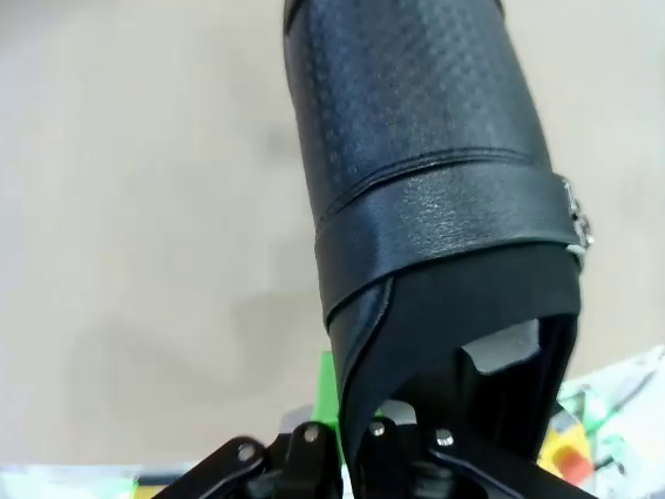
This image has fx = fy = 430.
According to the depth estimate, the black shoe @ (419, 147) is 9.1 cm from the camera.
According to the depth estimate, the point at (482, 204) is 8.5 cm from the camera.
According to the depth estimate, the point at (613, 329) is 30.7 cm from the camera.
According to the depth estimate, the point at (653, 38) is 25.7 cm from the camera.
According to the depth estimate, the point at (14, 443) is 27.1 cm from the camera.
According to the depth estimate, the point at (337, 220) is 10.0 cm from the camera.
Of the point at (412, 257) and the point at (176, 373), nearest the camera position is the point at (412, 257).
